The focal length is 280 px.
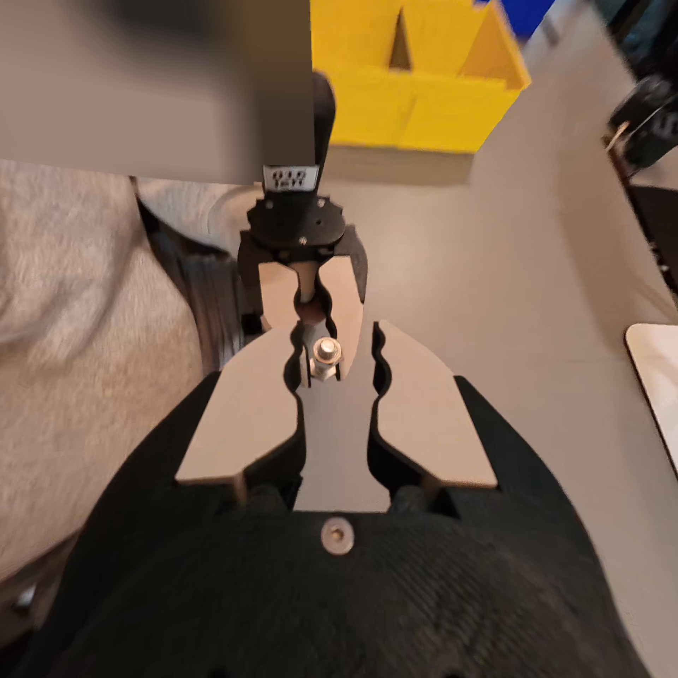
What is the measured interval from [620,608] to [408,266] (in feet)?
1.311

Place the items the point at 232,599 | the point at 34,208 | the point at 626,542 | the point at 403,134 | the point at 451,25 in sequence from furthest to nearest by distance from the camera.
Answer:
1. the point at 451,25
2. the point at 403,134
3. the point at 626,542
4. the point at 34,208
5. the point at 232,599

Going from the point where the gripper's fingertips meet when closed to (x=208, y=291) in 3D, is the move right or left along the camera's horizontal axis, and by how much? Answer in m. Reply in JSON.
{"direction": "left", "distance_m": 0.186}

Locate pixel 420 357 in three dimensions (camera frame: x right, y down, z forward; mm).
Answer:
(29, 7, 103)

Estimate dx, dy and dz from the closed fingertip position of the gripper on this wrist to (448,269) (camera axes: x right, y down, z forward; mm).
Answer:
(149, -87, 238)

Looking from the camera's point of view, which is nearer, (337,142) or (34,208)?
(34,208)

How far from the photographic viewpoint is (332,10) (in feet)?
1.439

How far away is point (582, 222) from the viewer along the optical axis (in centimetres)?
44.3

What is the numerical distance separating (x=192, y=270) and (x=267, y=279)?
0.283 metres

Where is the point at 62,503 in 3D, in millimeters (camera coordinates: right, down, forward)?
(-169, 100, 174)

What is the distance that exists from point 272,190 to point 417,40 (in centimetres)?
49.6

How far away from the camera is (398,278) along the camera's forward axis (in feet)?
1.216

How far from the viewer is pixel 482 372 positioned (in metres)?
0.335

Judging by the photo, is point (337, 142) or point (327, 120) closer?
point (327, 120)

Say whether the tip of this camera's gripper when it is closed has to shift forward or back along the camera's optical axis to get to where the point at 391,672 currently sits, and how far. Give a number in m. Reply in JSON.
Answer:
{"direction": "back", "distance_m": 0.108}

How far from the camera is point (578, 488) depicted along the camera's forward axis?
297 mm

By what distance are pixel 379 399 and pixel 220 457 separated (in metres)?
0.045

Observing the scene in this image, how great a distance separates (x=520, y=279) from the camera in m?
0.390

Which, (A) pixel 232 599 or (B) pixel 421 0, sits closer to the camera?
(A) pixel 232 599

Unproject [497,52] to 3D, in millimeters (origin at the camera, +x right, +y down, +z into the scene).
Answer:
(235, -424, 421)

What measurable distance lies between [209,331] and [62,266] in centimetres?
16.7

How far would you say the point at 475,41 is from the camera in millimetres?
475

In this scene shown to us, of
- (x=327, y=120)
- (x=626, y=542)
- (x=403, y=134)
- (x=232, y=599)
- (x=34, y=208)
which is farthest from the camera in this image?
(x=403, y=134)

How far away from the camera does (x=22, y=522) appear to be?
0.156m

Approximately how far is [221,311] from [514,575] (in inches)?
16.26

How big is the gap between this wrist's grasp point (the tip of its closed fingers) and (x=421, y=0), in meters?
0.601

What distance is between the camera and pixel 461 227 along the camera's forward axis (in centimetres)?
41.3
